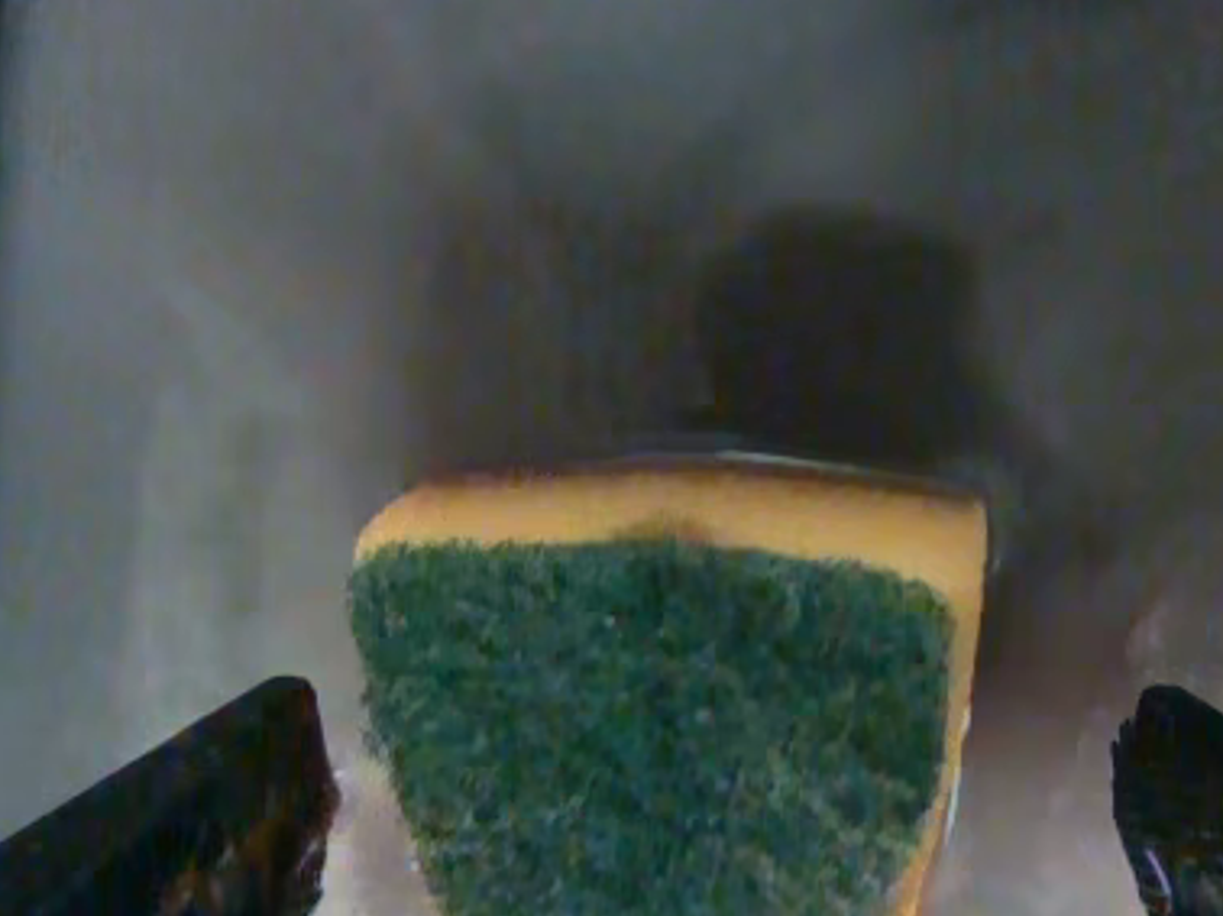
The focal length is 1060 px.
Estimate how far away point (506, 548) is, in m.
0.09
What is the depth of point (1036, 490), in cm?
10.7
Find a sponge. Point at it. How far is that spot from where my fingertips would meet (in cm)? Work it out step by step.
Where the fingertips would meet: pixel (716, 739), depth ≈ 9.5 cm
Sponge: pixel (668, 636), depth ≈ 8.5 cm
Ahead = object depth − fingertip depth = 8.5 − 9.5 = -1.0 cm
Right of the fingertips ≈ -0.4 cm
Down from the fingertips ≈ -1.2 cm
Total distance = √(ahead² + right² + down²) = √((-1.0)² + (-0.4)² + (-1.2)²) = 1.6 cm
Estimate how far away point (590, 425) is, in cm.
11.0
